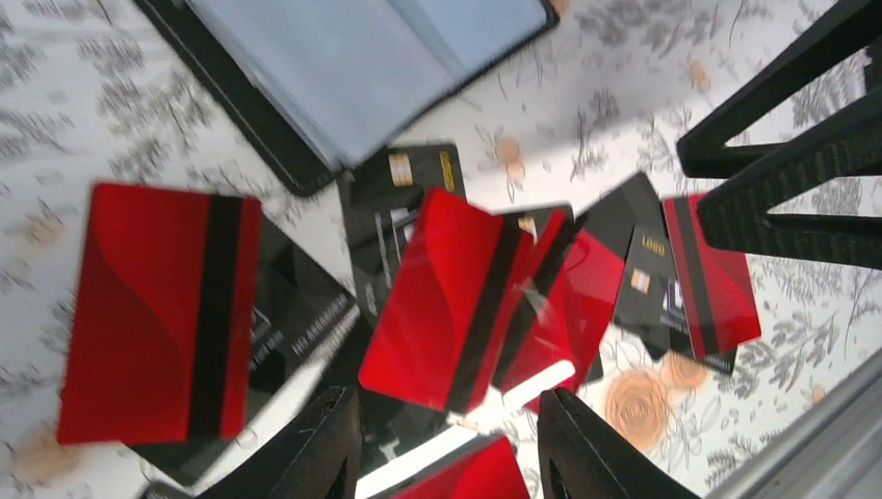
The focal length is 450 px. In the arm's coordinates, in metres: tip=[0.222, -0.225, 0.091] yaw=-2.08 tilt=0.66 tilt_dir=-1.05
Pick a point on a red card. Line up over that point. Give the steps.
Red card: at (160, 333)
Spot straight below the gripper: (371, 362)
Offset right in the image: about -0.072 m
Offset up in the image: about 0.012 m
Image right, in the arm's axes = (cos(yaw), sin(yaw)) = (cos(-2.08), sin(-2.08)) = (-0.487, -0.873)
Image up, in the arm's axes = (-sin(yaw), cos(yaw)) = (0.873, -0.487)
Move = offset right * image right + offset up * image up = -0.072 * (-0.487, -0.873) + 0.012 * (0.873, -0.487) = (0.046, 0.057) m
Goal = tip + move = (0.222, -0.225) + (0.046, 0.057) = (0.268, -0.168) m
Distance to move = sqrt(0.046^2 + 0.057^2) = 0.073 m
Lined up before moving (within 0.02 m)? 0.073 >= 0.02, so no
